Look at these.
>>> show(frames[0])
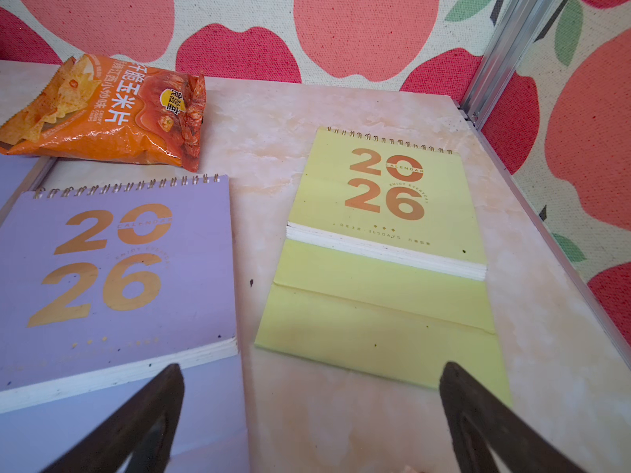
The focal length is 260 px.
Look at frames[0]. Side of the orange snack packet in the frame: left.
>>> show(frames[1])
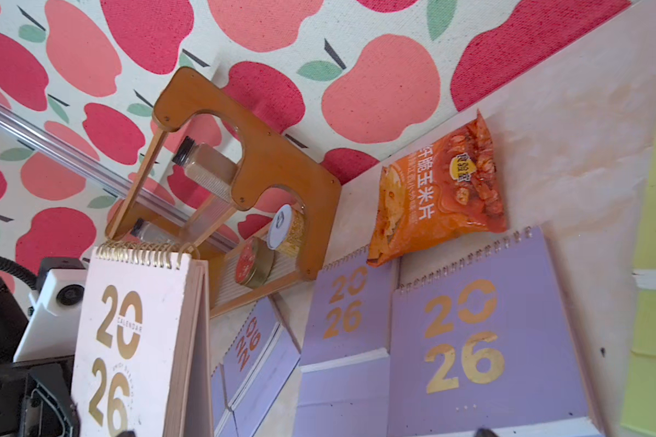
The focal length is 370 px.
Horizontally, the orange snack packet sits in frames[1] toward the right.
